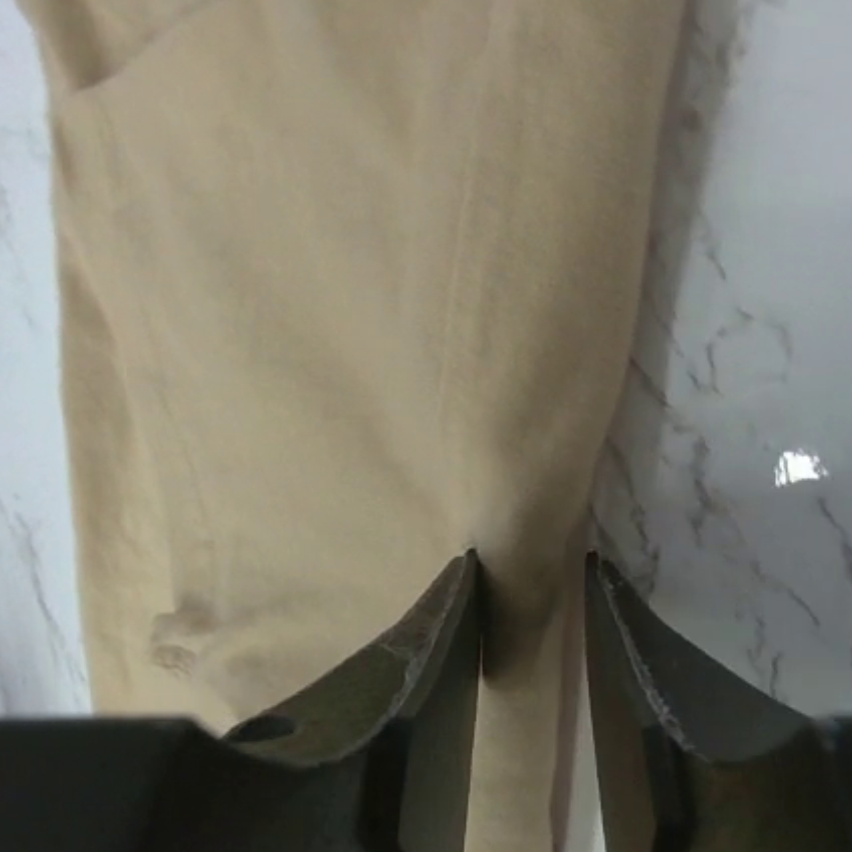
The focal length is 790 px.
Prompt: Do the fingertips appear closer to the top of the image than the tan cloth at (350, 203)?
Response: No.

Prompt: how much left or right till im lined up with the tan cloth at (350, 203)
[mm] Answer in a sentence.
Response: It comes to 41 millimetres to the left.

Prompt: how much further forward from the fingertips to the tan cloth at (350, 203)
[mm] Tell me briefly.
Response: About 82 millimetres along the axis.

